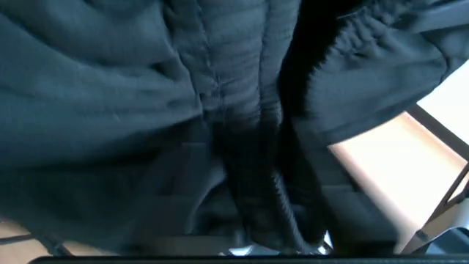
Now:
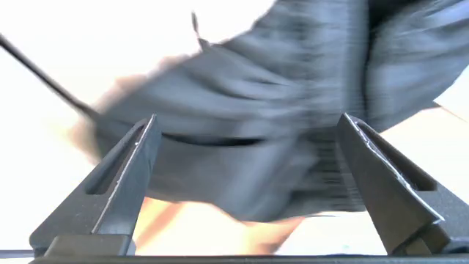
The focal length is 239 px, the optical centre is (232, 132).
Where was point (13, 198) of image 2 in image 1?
out of view
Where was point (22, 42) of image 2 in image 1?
out of view
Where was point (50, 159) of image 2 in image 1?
out of view
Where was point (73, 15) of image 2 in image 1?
out of view
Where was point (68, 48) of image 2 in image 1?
out of view
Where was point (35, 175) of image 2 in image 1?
out of view
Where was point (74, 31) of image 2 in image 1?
out of view
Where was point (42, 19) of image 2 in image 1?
out of view
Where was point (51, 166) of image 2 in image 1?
out of view
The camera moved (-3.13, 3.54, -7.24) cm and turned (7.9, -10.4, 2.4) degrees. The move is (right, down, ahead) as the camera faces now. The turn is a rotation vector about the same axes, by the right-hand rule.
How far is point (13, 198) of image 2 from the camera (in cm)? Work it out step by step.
In image 1: out of view, so can't triangulate
Estimated depth: about 72.1 cm
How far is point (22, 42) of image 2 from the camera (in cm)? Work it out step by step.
In image 1: out of view, so can't triangulate
Estimated depth: about 51.4 cm
